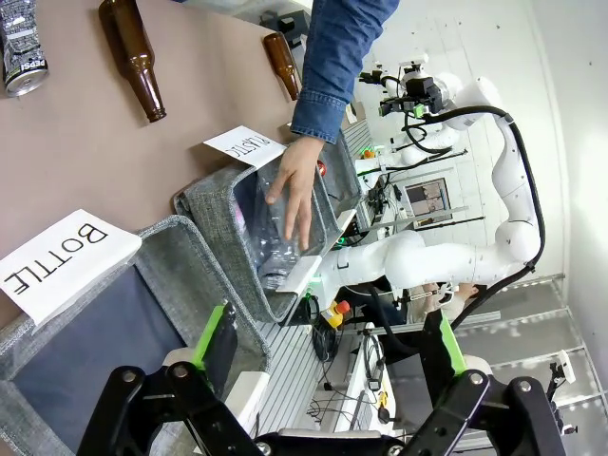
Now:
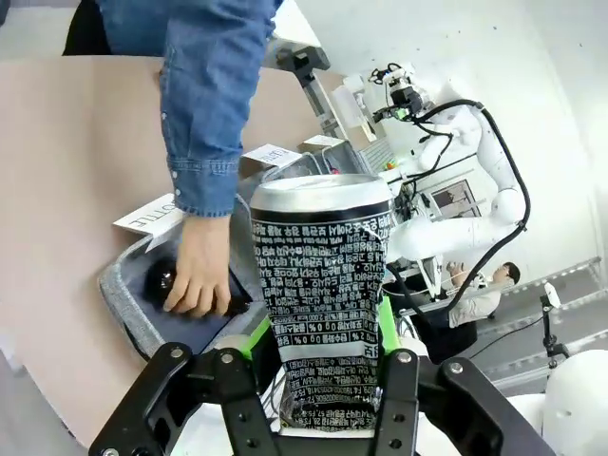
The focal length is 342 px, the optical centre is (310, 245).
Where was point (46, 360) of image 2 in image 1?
out of view
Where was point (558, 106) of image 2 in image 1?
[548, 118]
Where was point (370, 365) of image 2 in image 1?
moved
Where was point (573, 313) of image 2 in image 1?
[532, 328]
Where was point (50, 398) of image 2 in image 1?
out of view
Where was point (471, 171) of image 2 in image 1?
[450, 169]
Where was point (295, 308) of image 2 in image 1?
moved
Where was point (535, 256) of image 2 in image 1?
hidden
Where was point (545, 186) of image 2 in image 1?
hidden
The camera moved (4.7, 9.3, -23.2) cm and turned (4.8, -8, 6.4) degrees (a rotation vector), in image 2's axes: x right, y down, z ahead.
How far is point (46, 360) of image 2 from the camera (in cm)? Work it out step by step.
Match in image 1: out of view, so can't triangulate
Estimated depth ~ 31.5 cm
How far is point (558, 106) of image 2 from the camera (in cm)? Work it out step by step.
Match in image 1: (548, 118)
Lens distortion: too large to triangulate
Estimated depth ~ 267.4 cm
